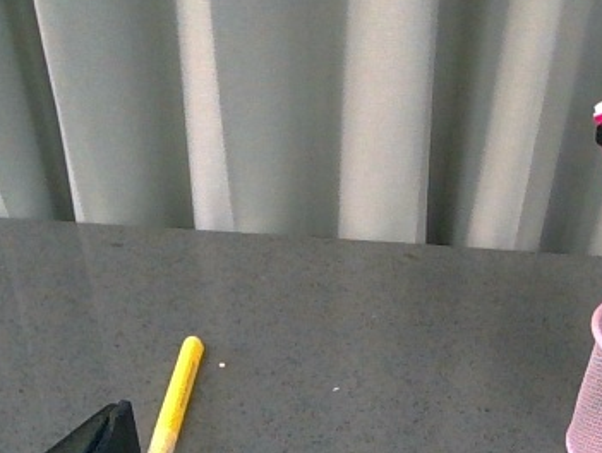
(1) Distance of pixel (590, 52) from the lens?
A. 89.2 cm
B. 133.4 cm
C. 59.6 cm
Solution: C
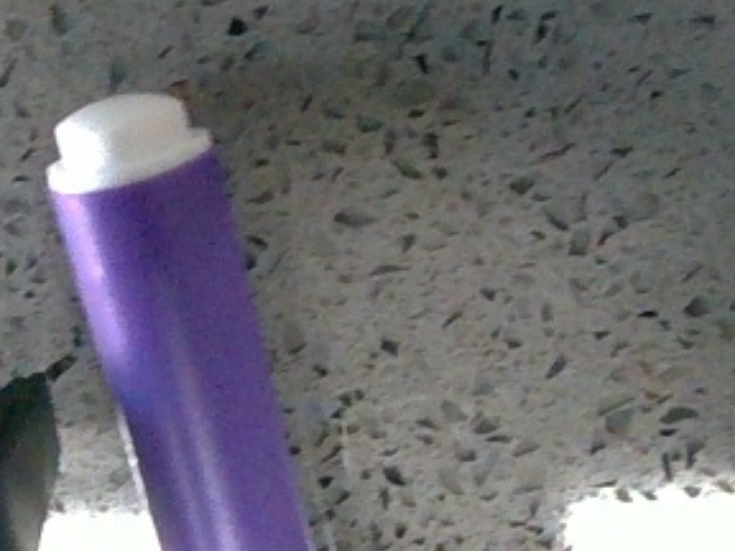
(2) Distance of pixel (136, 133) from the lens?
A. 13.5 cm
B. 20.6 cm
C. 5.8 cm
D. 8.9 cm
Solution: D
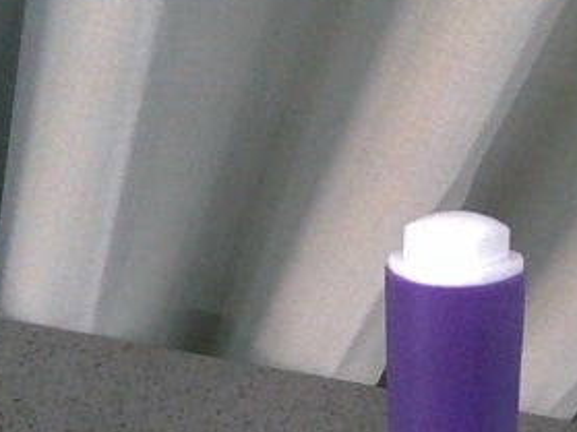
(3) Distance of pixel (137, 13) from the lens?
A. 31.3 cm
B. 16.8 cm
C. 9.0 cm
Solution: A
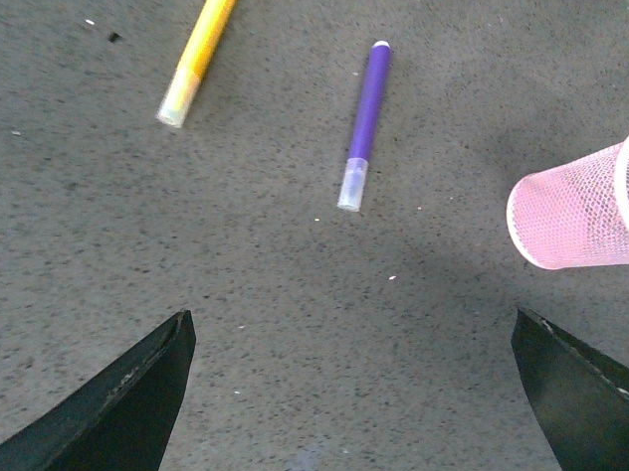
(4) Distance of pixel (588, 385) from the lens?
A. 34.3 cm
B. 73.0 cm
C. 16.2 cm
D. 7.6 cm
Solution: D
